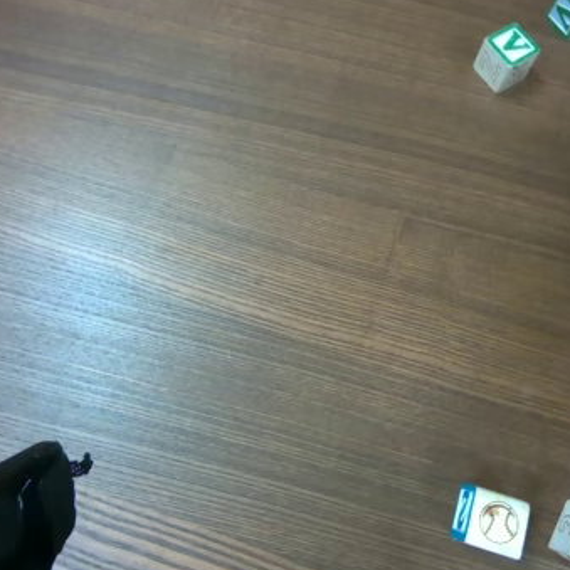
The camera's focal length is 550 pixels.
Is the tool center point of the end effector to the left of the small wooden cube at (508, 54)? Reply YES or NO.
YES
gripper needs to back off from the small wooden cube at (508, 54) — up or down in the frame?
Down
